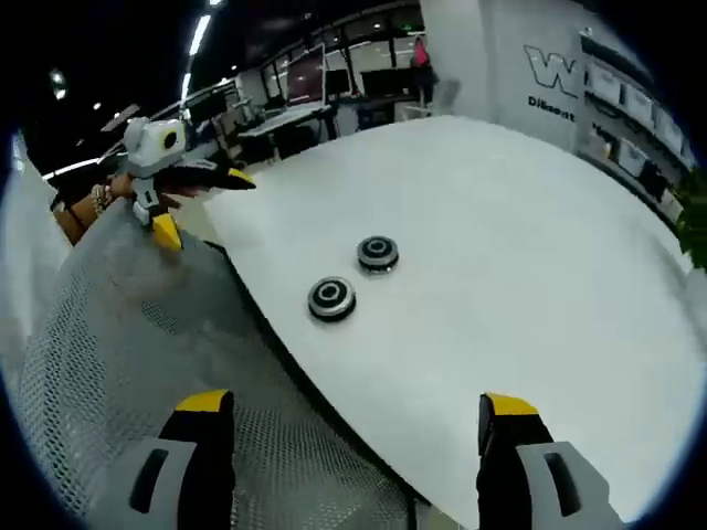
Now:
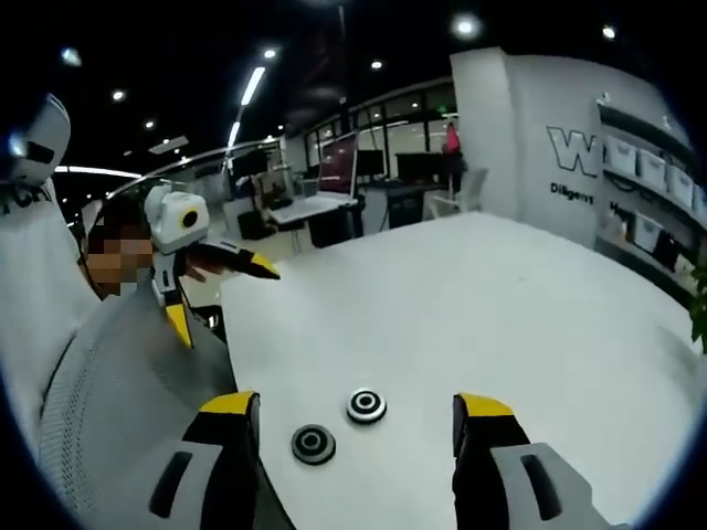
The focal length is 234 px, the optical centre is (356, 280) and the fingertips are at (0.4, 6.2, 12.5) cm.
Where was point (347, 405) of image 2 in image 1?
[358, 255]
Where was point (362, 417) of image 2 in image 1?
[377, 263]
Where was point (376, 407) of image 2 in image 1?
[388, 252]
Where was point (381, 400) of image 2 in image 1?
[392, 247]
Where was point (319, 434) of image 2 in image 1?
[338, 284]
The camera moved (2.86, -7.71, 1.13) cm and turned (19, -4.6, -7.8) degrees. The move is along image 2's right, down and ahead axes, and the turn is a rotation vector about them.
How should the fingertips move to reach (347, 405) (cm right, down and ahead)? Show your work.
Match in image 1: (358, 255)
Lens distortion: too large to triangulate
Estimated depth: about 22.0 cm
Right of the camera: about -1.0 cm
Down from the camera: about 13.1 cm
From the fingertips = (right, down, depth) - fingertips = (-1.0, 13.1, 22.0) - (0.4, 6.2, 12.5) = (-1.4, 6.9, 9.5) cm
Between the fingers? no
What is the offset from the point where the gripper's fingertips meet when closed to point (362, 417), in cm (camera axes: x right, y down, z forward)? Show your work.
Match in image 1: (377, 263)
Lens distortion: too large to triangulate
Estimated depth: about 20.7 cm
Right of the camera: about 0.6 cm
Down from the camera: about 13.8 cm
From the fingertips = (right, down, depth) - fingertips = (0.6, 13.8, 20.7) - (0.4, 6.2, 12.5) = (0.2, 7.6, 8.2) cm
Between the fingers? no
